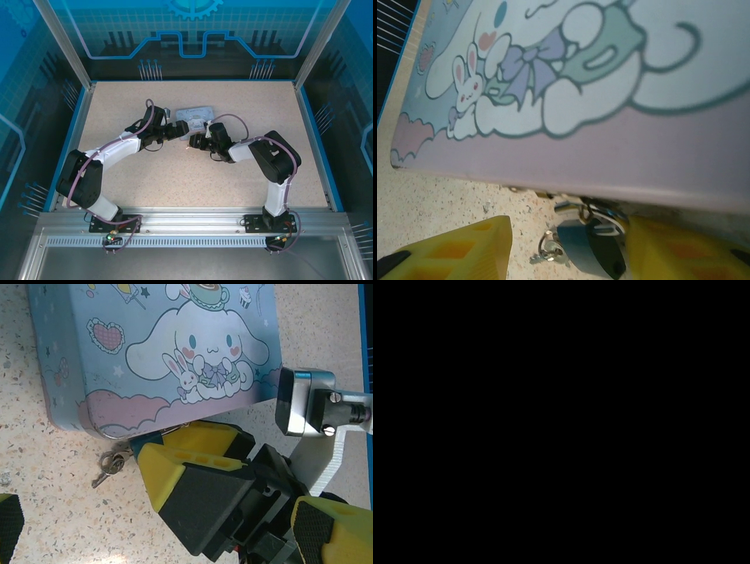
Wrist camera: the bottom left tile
Q1. How far off are the gripper fingertips from the key at (110,465)? Answer in cm. Digits only.
A1. 12.3

Q2. From the jaws, how far left or right is the tin at (137,309)? Answer in cm. Digits only. Use signs: + is right.
A2. -1.0

Q3. In the eye-in-hand camera, how far vertically is the tin at (137,309) from the gripper's approach line? Answer in cm. Digits only. Positive means up.
A3. +5.3

